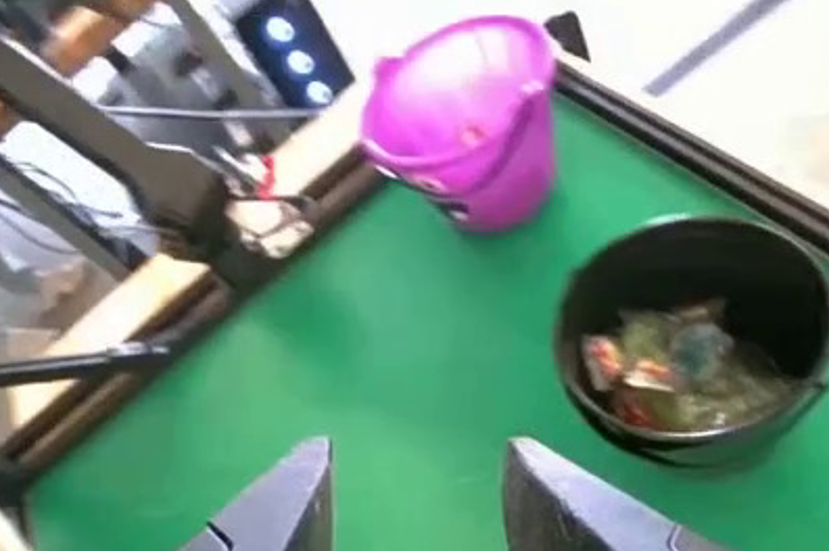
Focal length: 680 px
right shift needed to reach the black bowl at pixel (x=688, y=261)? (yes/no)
Yes

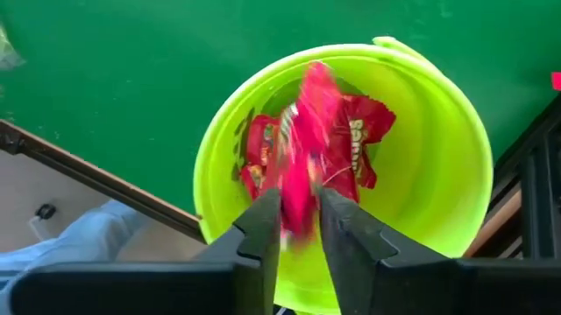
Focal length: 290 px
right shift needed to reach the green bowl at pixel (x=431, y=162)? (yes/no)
Yes

